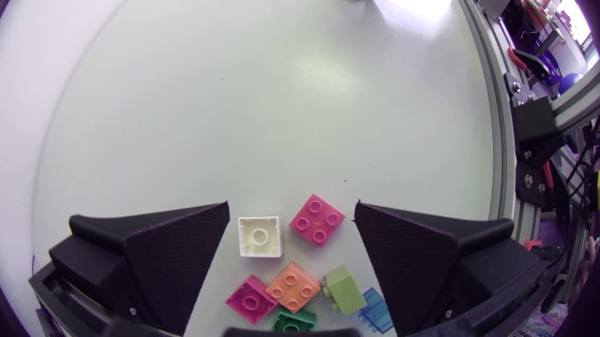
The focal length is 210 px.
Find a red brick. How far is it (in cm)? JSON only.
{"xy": [315, 218], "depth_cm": 15.1}
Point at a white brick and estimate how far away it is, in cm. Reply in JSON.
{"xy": [258, 237], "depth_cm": 15.7}
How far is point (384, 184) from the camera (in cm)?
17.1
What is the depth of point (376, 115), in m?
0.190
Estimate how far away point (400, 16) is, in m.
0.228
